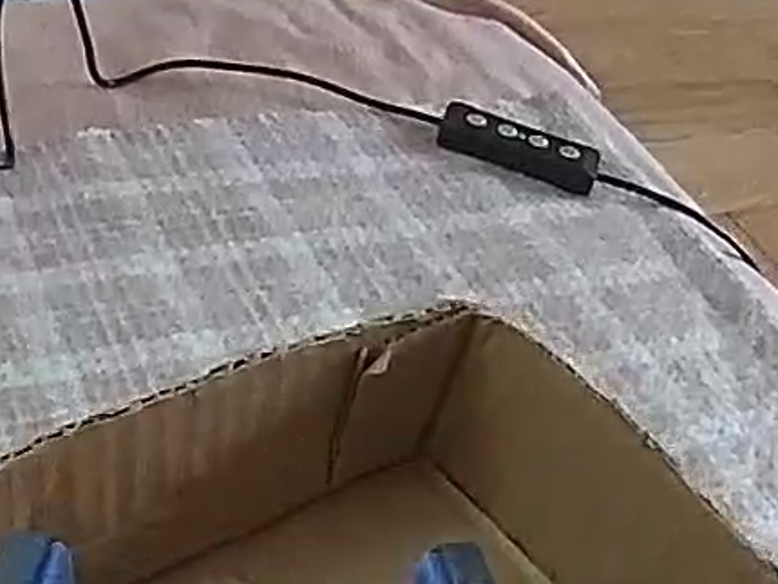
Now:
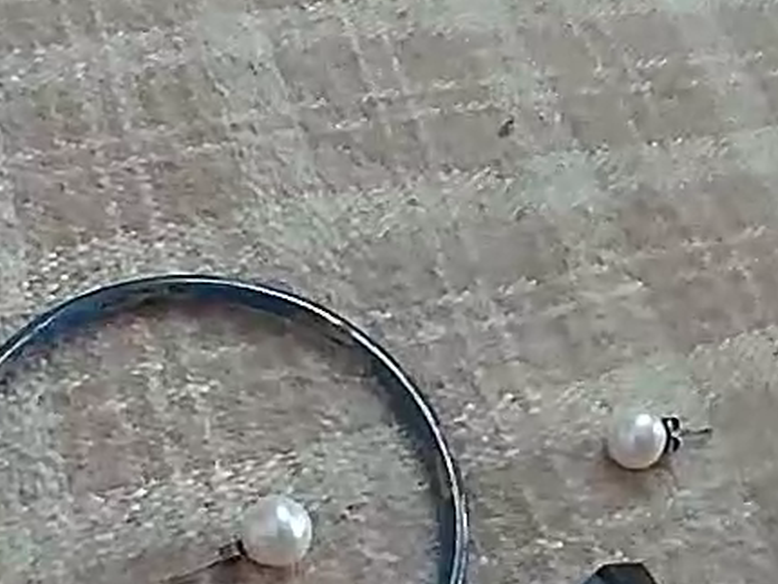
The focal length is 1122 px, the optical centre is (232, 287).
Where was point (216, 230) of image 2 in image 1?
out of view
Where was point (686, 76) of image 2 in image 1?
out of view
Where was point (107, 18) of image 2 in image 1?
out of view
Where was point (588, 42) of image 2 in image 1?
out of view
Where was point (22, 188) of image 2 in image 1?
out of view
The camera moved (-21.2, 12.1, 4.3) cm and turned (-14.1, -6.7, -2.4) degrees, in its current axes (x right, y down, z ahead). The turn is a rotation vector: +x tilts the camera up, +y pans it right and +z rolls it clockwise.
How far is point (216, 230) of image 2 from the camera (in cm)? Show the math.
In image 1: out of view, so can't triangulate
Depth ≈ 16.6 cm
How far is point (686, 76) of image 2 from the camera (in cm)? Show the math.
In image 1: out of view, so can't triangulate
Depth ≈ 19.4 cm
